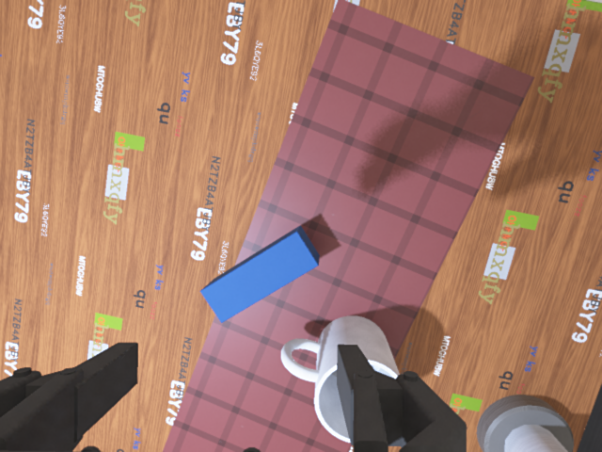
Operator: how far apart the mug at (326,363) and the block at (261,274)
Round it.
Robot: 10 centimetres
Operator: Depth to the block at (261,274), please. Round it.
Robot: 32 centimetres
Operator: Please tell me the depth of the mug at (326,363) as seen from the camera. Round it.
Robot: 29 centimetres
